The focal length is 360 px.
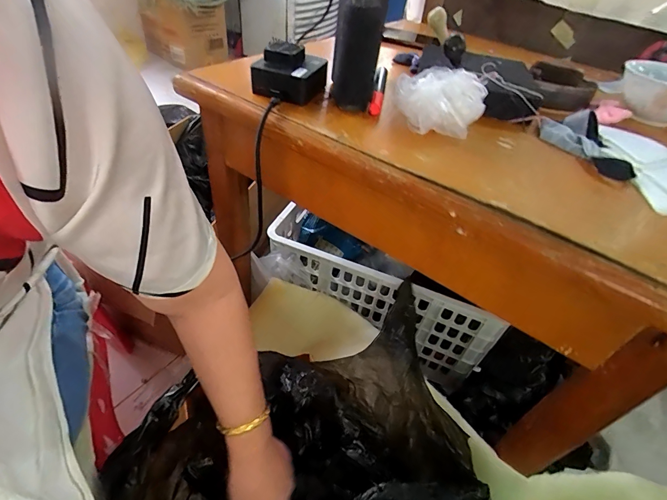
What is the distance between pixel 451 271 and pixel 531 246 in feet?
0.314

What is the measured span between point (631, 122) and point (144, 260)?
2.070 feet

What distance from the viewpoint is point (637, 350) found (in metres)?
0.307

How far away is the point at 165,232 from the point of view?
0.861 feet

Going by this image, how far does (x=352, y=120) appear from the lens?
407 mm

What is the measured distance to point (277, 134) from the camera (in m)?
0.410

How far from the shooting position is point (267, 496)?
40.9 centimetres

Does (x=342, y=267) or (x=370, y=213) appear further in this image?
(x=342, y=267)

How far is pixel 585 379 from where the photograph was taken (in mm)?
353

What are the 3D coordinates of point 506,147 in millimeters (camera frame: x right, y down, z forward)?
(192, -114, 400)

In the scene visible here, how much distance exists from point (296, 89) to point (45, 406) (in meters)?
0.396

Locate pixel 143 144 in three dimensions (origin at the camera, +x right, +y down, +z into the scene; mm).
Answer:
(-115, -64, 219)

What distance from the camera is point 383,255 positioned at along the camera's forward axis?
0.723 metres

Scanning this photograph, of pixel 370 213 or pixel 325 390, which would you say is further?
pixel 325 390

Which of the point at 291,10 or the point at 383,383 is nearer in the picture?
the point at 383,383

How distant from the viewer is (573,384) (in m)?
0.366

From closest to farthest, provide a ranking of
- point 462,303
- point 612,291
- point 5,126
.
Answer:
point 5,126 → point 612,291 → point 462,303

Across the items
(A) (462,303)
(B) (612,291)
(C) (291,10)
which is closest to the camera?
(B) (612,291)

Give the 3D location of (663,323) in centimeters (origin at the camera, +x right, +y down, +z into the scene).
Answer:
(24.5, 5.4, 26.7)

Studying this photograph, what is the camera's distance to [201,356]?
369 millimetres

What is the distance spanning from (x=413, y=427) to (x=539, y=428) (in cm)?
19.7

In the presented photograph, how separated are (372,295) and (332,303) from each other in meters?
0.086

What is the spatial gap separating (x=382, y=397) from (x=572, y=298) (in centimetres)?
33.2
